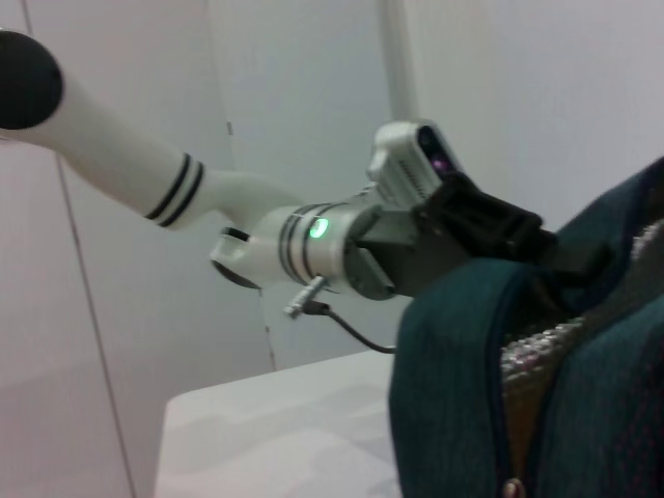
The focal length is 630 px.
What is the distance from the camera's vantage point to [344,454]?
526 mm

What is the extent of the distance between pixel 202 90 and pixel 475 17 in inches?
28.41

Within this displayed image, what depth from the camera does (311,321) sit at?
163.6cm

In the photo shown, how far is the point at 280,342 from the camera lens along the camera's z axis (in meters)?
1.64

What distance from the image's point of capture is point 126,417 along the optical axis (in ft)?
5.23

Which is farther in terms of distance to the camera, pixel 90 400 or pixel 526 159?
pixel 90 400

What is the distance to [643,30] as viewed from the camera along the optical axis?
0.68 m

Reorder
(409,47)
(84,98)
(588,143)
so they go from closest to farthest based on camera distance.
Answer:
(84,98), (588,143), (409,47)

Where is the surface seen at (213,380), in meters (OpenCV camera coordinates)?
(-0.325, 0.334, 1.624)

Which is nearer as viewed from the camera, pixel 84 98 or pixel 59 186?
pixel 84 98

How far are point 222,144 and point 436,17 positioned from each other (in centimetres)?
60.1

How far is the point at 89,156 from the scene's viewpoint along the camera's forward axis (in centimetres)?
46.4

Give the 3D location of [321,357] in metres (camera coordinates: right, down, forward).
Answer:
(-0.047, 0.280, 1.650)

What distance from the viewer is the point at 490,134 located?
3.508ft

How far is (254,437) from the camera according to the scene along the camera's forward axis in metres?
0.58

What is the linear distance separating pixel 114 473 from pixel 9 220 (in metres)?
0.68

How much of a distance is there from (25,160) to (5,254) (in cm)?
22.6
